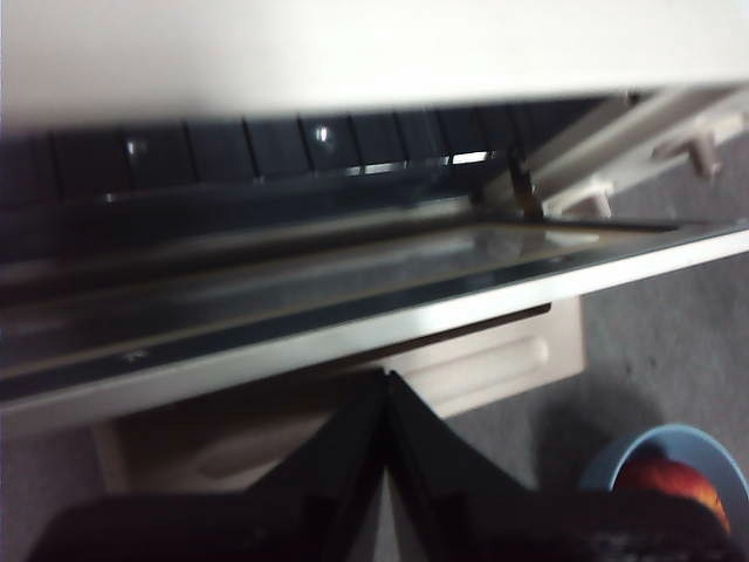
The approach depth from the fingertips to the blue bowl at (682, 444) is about 6 inches.
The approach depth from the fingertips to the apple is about 6 inches.
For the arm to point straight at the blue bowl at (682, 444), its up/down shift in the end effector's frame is 5 inches down.
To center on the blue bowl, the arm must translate right.
